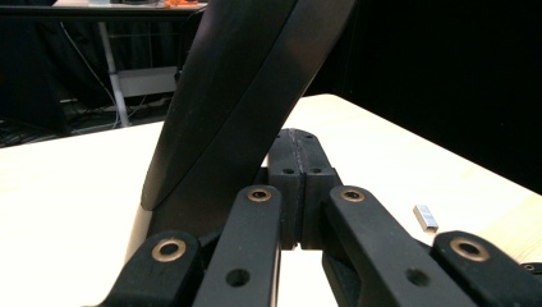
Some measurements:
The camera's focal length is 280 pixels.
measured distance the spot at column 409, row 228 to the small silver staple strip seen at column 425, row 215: 1 in
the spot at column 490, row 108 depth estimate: 34 in
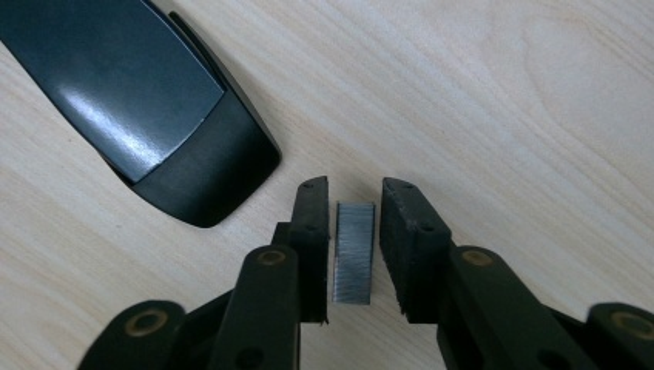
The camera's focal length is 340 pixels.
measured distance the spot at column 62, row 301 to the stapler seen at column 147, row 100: 3 in
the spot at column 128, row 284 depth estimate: 5 in
